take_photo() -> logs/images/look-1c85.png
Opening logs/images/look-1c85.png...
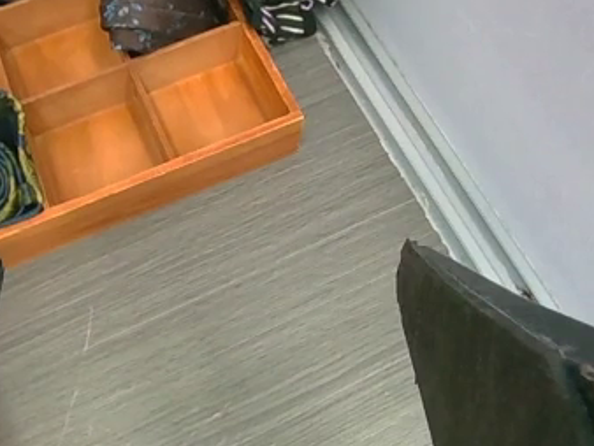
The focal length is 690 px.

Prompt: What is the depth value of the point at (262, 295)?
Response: Approx. 45.4 centimetres.

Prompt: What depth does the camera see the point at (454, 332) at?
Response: Approx. 12.2 centimetres.

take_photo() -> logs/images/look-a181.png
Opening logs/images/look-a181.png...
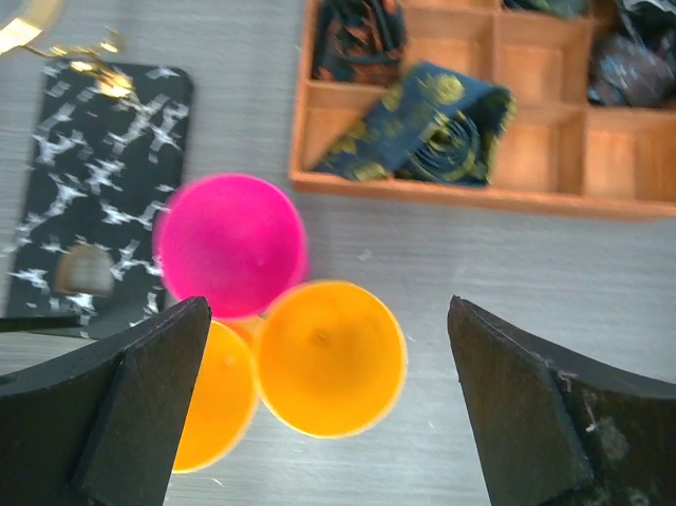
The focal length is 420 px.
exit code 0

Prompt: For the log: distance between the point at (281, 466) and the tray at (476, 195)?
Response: Approx. 29.9 centimetres.

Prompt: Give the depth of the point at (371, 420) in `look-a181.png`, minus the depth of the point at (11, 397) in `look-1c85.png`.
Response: -19.1 centimetres.

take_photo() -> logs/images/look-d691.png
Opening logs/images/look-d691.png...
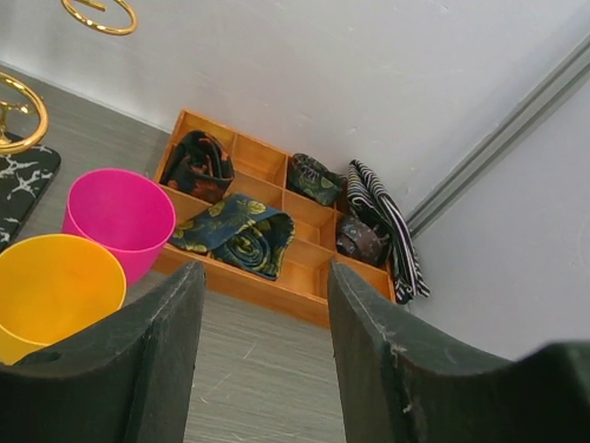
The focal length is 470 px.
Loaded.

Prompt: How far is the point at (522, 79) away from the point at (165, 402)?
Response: Approx. 70.4 centimetres.

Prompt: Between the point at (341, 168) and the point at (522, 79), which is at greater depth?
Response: The point at (341, 168).

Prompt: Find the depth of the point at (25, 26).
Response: Approx. 60.8 centimetres.

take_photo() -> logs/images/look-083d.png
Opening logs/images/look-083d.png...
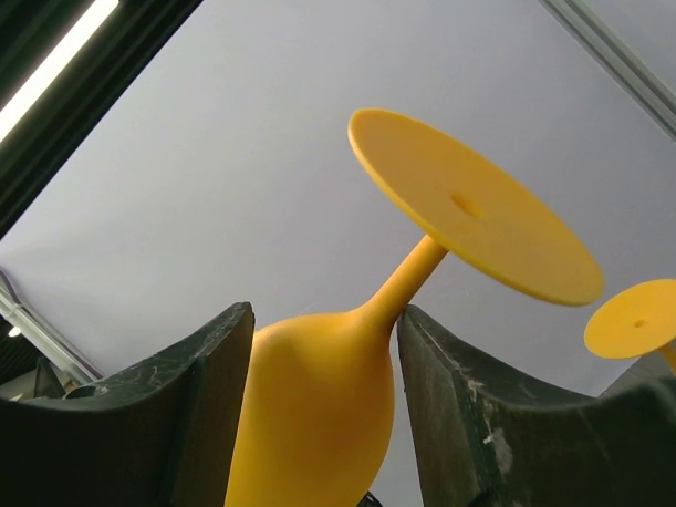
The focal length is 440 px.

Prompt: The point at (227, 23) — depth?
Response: Approx. 73.6 centimetres.

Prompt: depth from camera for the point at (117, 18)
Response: Approx. 260.6 centimetres.

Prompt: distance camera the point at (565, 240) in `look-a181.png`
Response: Approx. 40.2 centimetres.

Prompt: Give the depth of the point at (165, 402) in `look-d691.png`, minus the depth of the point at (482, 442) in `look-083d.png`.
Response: 2.6 centimetres.

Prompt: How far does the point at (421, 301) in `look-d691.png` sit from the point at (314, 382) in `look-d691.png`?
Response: Approx. 29.2 centimetres.

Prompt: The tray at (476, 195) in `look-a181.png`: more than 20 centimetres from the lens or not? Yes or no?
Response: Yes.

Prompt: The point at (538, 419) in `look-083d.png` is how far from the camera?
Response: Approx. 5.0 centimetres.

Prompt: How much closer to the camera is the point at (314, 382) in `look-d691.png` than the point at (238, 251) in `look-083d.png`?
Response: 22.7 centimetres.

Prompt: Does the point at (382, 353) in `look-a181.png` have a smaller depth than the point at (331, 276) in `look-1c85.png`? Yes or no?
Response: Yes.

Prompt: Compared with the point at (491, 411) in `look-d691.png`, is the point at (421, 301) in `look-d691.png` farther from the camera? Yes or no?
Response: Yes.

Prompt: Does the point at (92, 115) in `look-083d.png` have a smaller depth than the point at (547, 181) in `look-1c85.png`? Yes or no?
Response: No.

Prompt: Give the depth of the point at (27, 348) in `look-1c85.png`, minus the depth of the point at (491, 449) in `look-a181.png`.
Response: 31.8 centimetres.

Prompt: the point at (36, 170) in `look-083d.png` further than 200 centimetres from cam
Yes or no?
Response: Yes.

